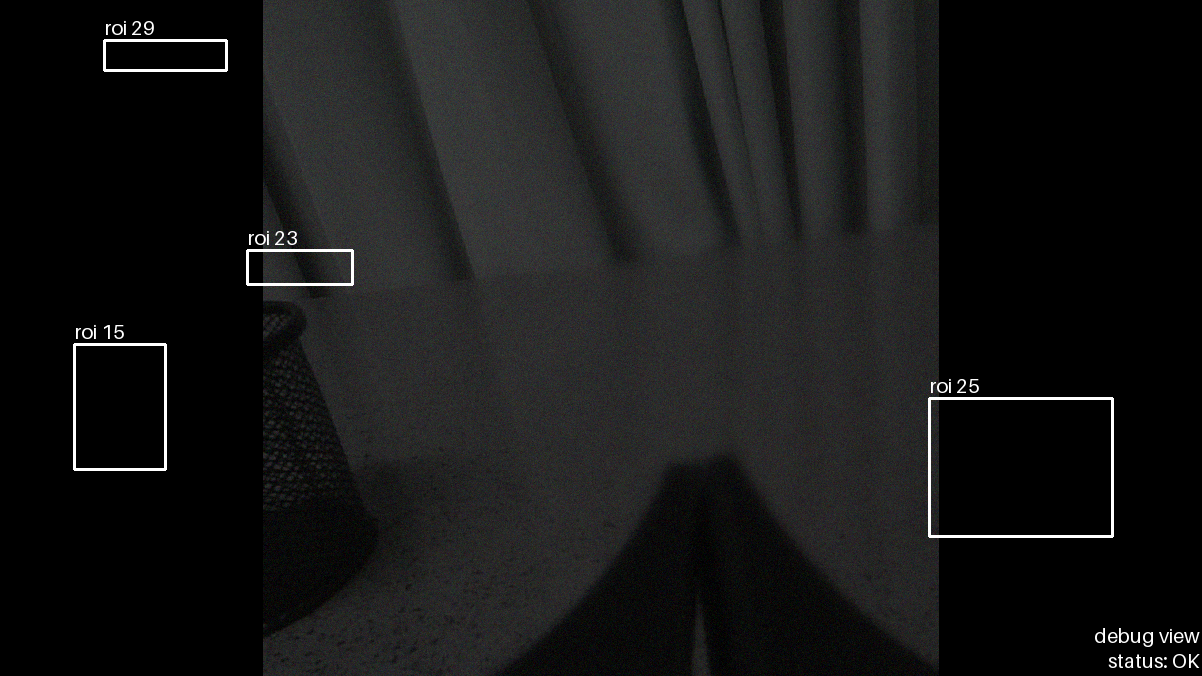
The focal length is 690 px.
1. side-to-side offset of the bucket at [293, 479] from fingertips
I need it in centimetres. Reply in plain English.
I need to move sideways to line up with the bucket at [293, 479], and the move is 14.3 centimetres left.
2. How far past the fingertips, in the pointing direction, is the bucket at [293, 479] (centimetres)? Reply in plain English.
Moving straight along its axis, the tool tip reaches the level of the bucket at [293, 479] after 11.2 centimetres.
